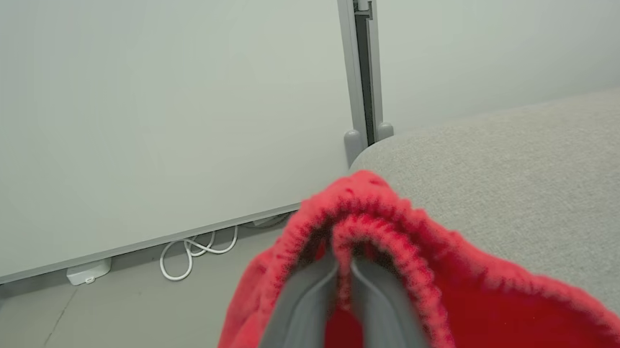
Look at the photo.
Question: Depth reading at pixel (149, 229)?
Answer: Around 34 inches.

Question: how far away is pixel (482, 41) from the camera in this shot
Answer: Around 30 inches.

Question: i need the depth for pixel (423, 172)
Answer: Around 16 inches.

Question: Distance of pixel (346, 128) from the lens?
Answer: Around 32 inches.

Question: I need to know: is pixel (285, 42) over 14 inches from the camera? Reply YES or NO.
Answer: YES.

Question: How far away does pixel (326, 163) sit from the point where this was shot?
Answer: Around 34 inches.

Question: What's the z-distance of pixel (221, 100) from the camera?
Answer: Around 29 inches.

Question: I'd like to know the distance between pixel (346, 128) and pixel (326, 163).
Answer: Around 4 inches.

